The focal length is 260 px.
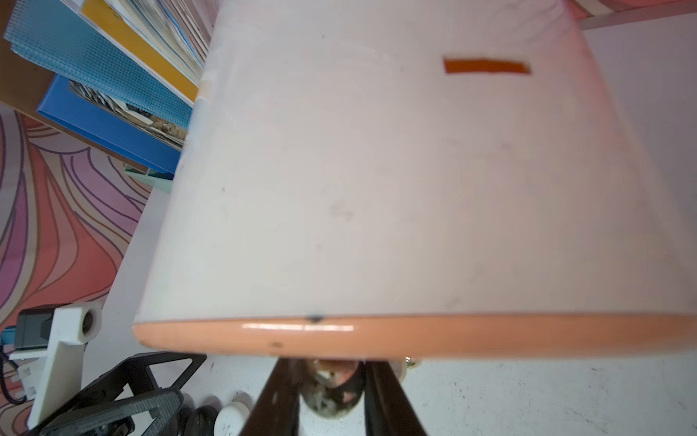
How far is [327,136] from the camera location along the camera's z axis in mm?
73

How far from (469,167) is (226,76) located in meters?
0.088

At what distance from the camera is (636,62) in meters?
0.279

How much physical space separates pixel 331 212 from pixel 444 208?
1.03 inches

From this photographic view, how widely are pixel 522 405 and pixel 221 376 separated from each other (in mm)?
348

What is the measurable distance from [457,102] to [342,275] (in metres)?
0.055

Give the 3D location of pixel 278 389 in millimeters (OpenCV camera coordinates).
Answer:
(-19, 42, 68)

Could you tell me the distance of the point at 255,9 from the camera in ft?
0.343

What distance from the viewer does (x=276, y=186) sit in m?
0.069

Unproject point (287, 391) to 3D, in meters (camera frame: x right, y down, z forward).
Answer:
(-0.016, 0.042, 0.068)

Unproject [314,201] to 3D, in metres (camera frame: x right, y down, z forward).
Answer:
(-0.009, -0.004, 0.065)

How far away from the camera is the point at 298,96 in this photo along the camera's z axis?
8.1cm

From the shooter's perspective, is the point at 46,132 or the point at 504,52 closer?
the point at 504,52

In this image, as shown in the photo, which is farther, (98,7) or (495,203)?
(98,7)

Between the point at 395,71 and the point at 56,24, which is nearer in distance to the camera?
the point at 395,71

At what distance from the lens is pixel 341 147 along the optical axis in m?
0.070

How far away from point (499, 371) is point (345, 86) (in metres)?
0.271

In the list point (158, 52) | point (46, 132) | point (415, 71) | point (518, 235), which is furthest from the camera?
point (46, 132)

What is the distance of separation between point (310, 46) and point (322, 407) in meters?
0.107

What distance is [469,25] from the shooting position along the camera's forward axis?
3.43 inches

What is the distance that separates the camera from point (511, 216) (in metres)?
0.061

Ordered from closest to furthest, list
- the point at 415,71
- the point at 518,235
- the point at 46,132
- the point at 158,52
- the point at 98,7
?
the point at 518,235, the point at 415,71, the point at 98,7, the point at 158,52, the point at 46,132

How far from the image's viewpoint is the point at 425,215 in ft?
0.200
